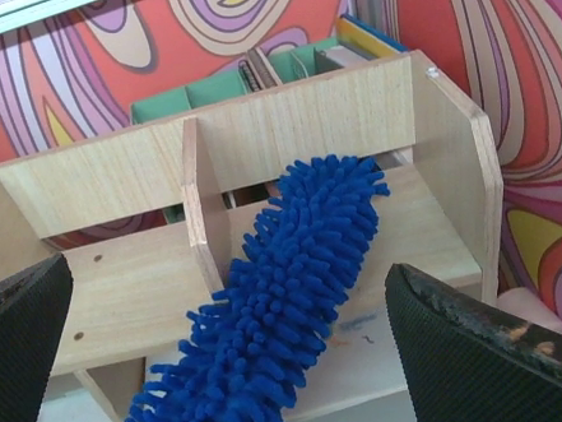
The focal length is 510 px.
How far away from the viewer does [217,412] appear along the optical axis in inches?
11.02

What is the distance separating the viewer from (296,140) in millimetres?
442

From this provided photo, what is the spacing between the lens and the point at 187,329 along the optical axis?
0.38 metres

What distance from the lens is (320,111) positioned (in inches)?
16.85

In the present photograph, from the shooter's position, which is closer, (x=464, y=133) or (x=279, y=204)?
(x=464, y=133)

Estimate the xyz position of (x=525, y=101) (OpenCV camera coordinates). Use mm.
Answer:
(219, -99, 475)

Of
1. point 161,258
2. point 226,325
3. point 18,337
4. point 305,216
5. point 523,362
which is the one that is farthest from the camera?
point 161,258

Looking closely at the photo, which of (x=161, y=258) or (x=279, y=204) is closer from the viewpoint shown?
(x=279, y=204)

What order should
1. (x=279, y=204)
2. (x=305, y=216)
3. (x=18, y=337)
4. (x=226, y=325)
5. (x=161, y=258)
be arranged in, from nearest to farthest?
(x=18, y=337) → (x=226, y=325) → (x=305, y=216) → (x=279, y=204) → (x=161, y=258)

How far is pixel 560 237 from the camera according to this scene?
0.50 metres

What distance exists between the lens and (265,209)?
1.304 ft

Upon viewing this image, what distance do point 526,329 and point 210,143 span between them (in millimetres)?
358

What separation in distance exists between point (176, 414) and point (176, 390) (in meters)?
0.02

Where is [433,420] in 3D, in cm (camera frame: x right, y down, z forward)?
(3.5, 4.8, 11.9)

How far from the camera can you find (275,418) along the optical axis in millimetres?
293

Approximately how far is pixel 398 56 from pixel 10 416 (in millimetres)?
383

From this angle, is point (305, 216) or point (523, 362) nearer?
point (523, 362)

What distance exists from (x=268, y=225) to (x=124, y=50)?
16.50 inches

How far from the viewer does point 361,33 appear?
0.65 metres

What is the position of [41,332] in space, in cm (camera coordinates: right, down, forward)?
(-6.0, 3.1, 12.2)

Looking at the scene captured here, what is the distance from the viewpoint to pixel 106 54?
2.187 ft

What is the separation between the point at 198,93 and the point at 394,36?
27.8cm

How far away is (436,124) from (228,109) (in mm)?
163
